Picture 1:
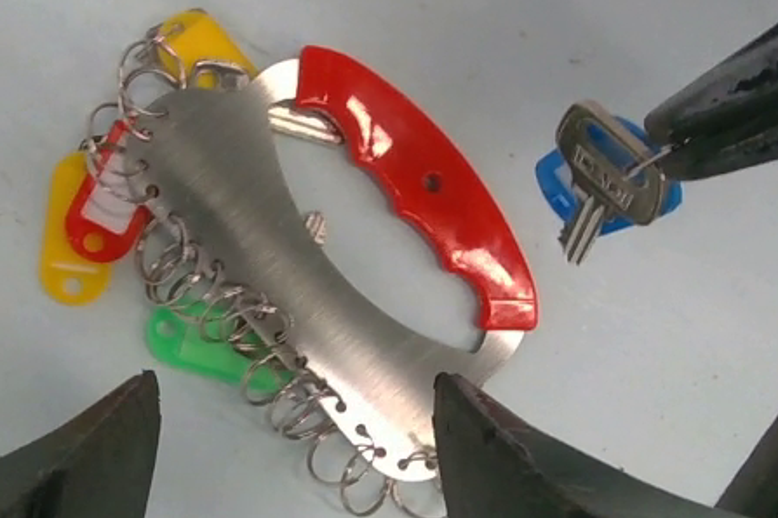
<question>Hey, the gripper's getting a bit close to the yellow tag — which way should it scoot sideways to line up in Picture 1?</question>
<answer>left</answer>
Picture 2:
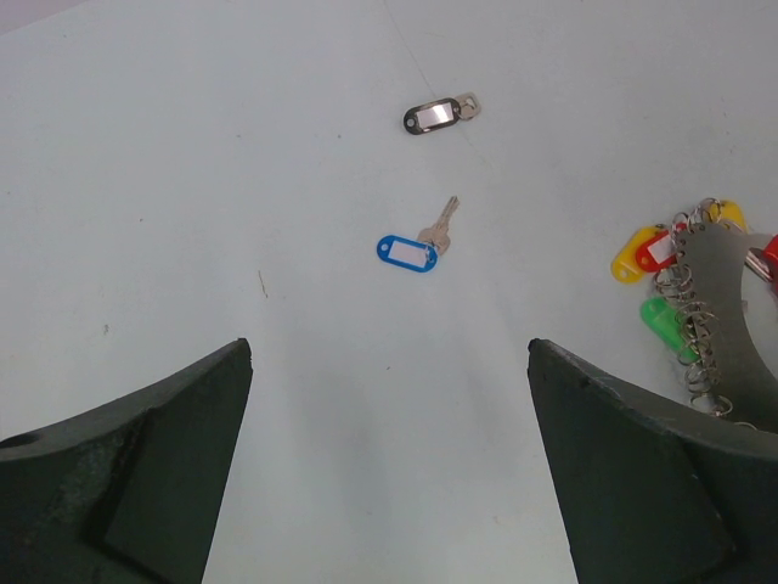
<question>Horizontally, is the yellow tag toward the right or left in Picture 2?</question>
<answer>right</answer>
